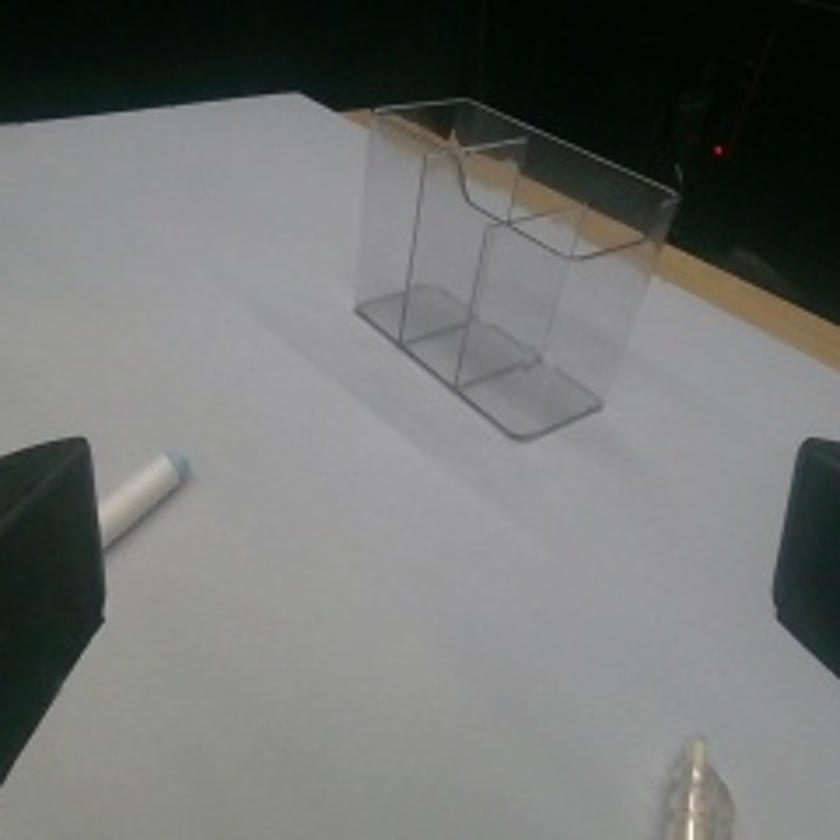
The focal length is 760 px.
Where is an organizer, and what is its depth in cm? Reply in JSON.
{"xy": [512, 229], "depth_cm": 28.8}
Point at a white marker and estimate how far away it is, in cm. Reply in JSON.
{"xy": [162, 474], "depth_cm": 27.2}
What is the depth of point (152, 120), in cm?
60.0
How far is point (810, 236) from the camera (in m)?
1.79
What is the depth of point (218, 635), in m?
0.23
